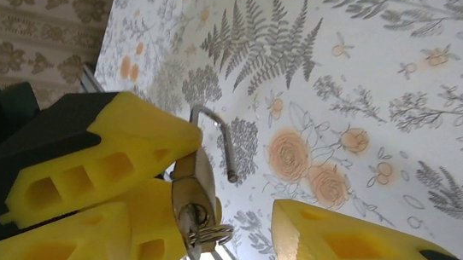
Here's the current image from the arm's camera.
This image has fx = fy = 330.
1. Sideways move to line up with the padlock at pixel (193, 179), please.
I'd say 0.2 centimeters left.
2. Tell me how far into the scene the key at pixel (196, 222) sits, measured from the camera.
Approximately 10.6 centimeters.
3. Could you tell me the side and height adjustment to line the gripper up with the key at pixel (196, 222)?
Slide 0.1 centimeters left and 1.2 centimeters down.
